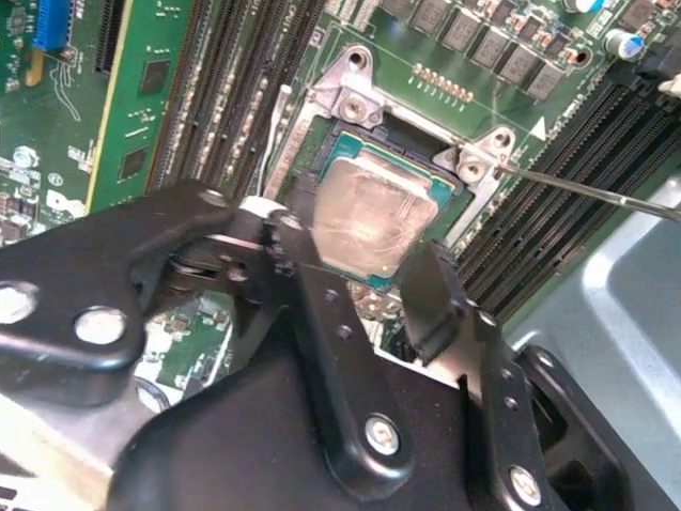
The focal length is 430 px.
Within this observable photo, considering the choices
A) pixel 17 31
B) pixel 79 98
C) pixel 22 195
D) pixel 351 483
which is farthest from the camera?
pixel 22 195

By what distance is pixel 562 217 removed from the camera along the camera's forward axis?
0.530 ft

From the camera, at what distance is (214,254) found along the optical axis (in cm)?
9.9

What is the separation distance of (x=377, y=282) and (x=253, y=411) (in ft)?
0.39

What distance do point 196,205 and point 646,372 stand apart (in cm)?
14.7

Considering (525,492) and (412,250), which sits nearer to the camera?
(525,492)

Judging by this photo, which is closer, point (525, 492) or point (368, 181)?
point (525, 492)

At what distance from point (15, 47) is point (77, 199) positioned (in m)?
0.06

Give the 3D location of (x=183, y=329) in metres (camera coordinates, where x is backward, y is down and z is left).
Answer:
(-0.202, 0.036, 0.075)

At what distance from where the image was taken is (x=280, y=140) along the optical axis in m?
0.15

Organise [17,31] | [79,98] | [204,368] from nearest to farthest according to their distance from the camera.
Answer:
[17,31]
[79,98]
[204,368]

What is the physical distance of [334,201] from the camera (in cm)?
15.3

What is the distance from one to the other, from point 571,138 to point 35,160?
191 mm

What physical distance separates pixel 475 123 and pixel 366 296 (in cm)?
8.1

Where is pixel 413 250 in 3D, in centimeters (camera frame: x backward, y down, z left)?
(-17.0, -0.2, -2.9)

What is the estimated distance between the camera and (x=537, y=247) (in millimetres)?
169

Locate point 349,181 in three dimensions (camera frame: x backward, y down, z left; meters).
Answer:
(-0.147, -0.026, -0.003)

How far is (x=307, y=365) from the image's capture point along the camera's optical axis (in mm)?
72

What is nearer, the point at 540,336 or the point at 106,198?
the point at 106,198

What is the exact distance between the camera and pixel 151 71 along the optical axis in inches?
4.57

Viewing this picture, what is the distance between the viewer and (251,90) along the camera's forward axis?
0.14 meters

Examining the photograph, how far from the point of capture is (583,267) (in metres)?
0.17

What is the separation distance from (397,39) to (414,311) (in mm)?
85
